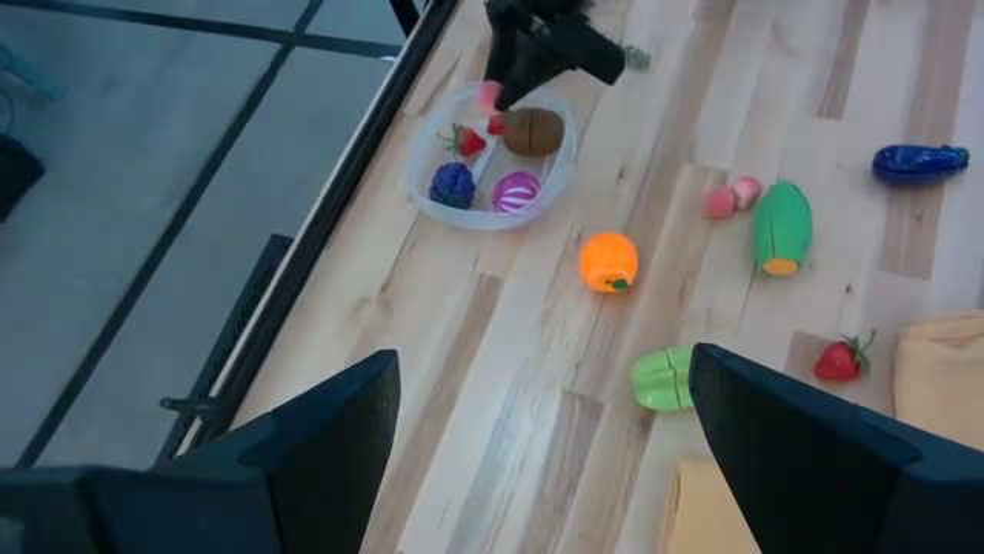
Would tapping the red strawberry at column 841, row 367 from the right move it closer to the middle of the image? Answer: yes
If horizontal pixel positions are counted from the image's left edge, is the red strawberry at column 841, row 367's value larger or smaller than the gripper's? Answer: larger
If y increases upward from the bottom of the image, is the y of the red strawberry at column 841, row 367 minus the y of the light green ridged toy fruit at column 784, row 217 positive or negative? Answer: negative
